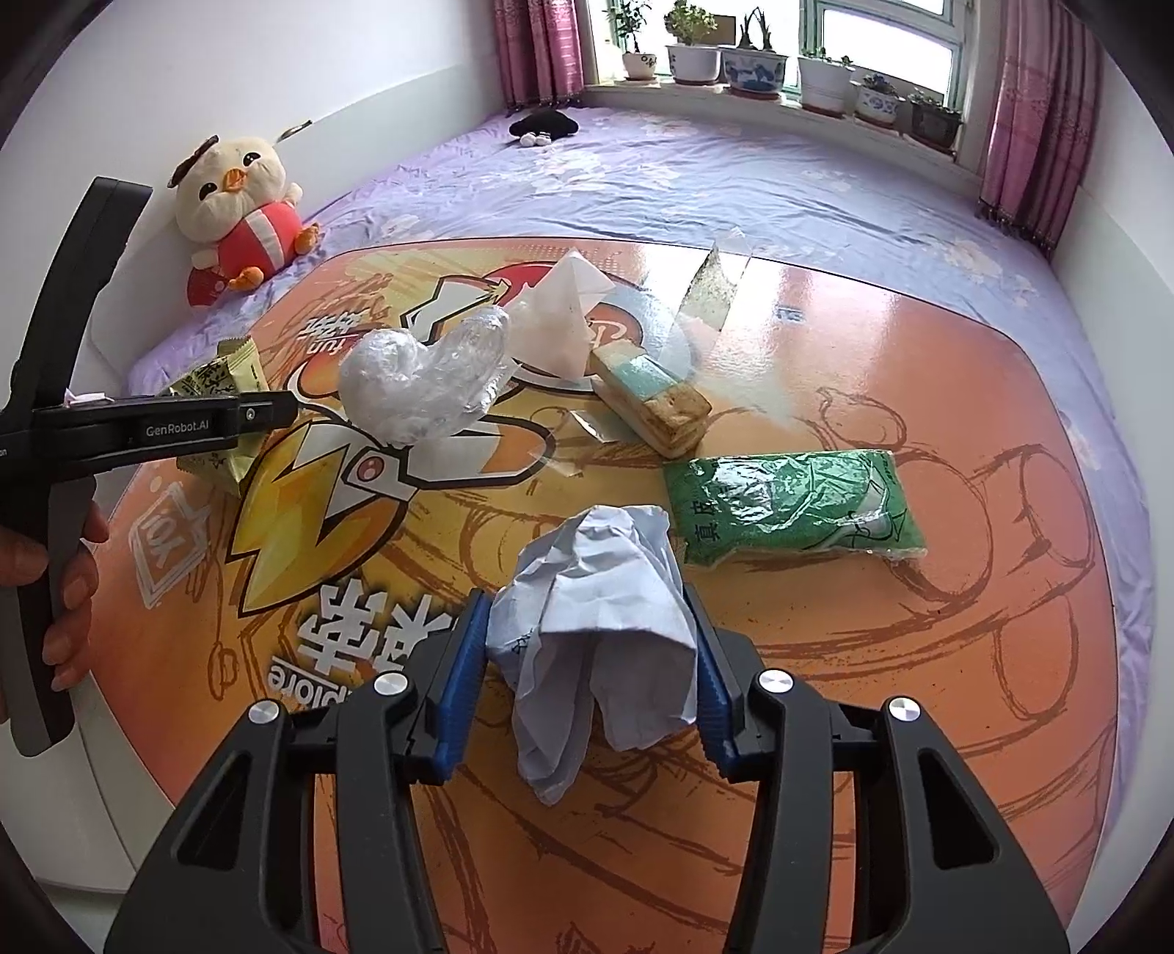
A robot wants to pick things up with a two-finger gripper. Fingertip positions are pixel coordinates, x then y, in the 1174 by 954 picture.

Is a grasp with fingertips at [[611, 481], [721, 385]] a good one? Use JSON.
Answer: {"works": true}

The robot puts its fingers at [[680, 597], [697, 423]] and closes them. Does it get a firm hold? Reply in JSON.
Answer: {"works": false, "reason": "finger_hits_object"}

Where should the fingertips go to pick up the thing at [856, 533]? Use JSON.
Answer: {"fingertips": [[736, 612], [743, 435]]}

